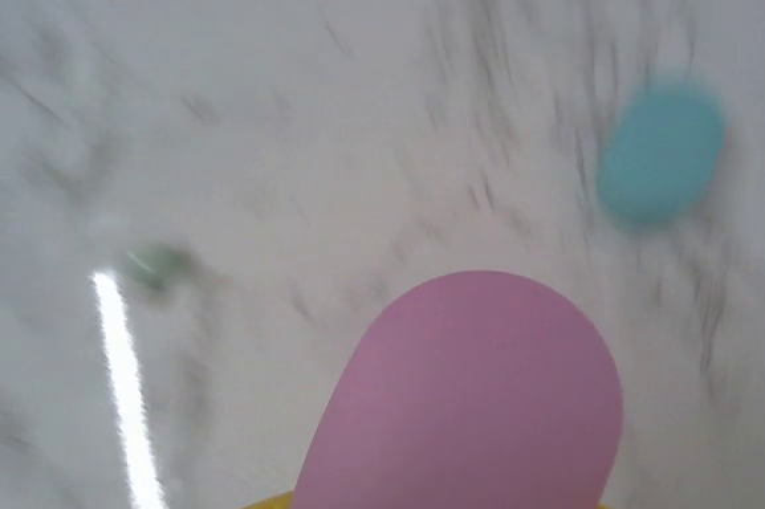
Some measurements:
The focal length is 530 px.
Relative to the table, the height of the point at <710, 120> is 25 millimeters.
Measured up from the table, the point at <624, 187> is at 24 millimeters.
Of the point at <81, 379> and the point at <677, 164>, the point at <677, 164> is higher.
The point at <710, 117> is 25 millimeters above the table.
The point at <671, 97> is 24 millimeters above the table.
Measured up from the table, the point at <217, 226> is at 0 millimeters.
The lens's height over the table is 210 millimeters.
